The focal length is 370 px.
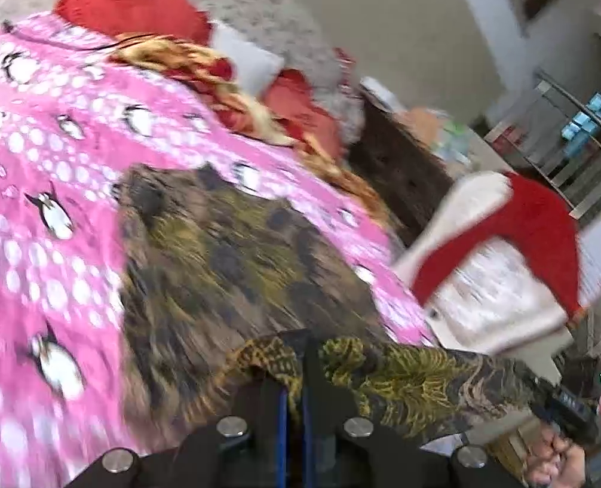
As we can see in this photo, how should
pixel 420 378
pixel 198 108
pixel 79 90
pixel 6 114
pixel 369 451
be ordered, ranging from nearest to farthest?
1. pixel 369 451
2. pixel 420 378
3. pixel 6 114
4. pixel 79 90
5. pixel 198 108

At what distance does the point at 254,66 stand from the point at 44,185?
0.924m

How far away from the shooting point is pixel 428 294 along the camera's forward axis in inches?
39.08

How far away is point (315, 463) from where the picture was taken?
71 millimetres

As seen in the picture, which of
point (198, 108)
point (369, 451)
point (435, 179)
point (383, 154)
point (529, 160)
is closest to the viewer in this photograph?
point (369, 451)

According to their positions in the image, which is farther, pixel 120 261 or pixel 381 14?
pixel 381 14

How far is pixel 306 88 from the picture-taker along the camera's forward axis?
1.284 meters

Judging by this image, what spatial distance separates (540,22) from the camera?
5.809ft

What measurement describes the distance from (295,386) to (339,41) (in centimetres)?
174.7

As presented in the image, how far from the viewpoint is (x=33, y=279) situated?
219 millimetres

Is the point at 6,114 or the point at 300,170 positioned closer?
the point at 6,114

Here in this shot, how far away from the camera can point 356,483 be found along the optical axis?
0.218ft

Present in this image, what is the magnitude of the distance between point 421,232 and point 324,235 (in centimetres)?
96.0

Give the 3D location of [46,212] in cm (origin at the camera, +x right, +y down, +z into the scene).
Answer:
(-21.9, -3.0, 26.2)

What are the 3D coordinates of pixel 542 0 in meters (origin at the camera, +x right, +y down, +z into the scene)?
(1.618, -1.628, 1.622)

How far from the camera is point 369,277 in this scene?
712 millimetres

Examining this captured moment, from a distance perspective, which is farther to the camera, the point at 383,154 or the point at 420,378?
the point at 383,154

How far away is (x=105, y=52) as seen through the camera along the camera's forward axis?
47.6 centimetres

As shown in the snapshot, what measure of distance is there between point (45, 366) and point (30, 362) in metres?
0.011

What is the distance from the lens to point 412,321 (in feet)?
2.567

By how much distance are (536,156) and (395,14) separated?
2343 mm

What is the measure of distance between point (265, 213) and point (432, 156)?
117.8 centimetres

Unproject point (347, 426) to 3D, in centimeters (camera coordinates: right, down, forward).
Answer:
(1.2, 4.4, 8.0)
